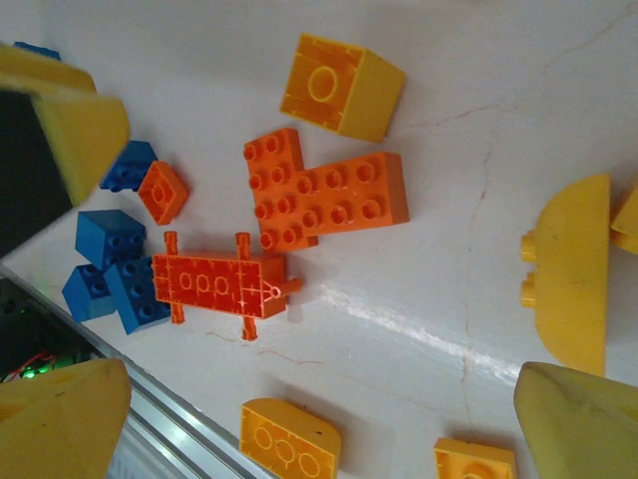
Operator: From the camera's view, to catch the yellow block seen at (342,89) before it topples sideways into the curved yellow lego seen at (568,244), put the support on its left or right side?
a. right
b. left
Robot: a
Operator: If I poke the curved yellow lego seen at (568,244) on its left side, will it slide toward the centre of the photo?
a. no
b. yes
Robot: a
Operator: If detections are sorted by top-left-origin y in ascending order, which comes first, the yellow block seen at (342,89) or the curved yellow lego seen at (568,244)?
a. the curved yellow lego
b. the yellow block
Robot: b
